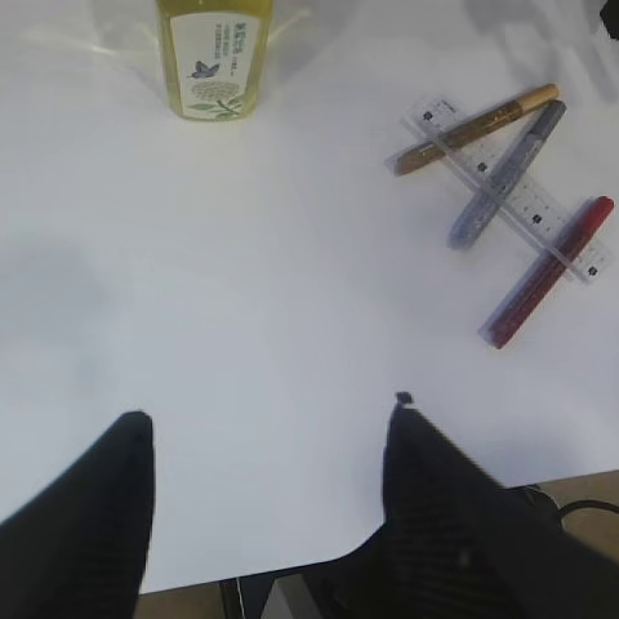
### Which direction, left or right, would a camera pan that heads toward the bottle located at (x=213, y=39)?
Left.

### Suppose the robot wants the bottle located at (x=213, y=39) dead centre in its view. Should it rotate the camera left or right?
Left.

